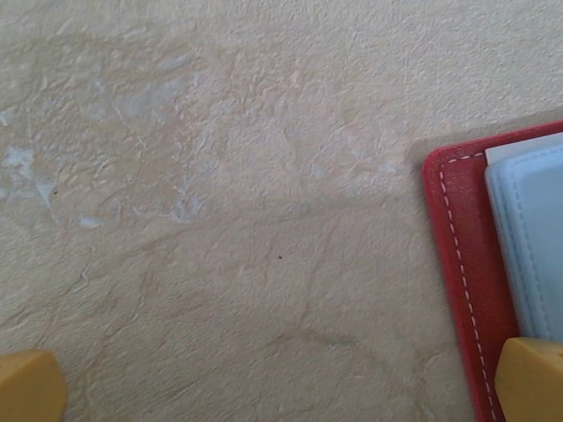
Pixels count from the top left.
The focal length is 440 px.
Prompt: Depth reading at the wallet at pixel (458, 272)?
A. 3.8 cm
B. 6.1 cm
C. 9.7 cm
D. 2.4 cm
Response: C. 9.7 cm

Prompt: How far is the wallet at pixel (458, 272) from the spot at pixel (223, 9)?
A. 13.1 cm
B. 7.8 cm
Response: B. 7.8 cm

Prompt: Distance of the spot at pixel (223, 9) from camera < 4 cm?
A. No
B. Yes
Response: A. No

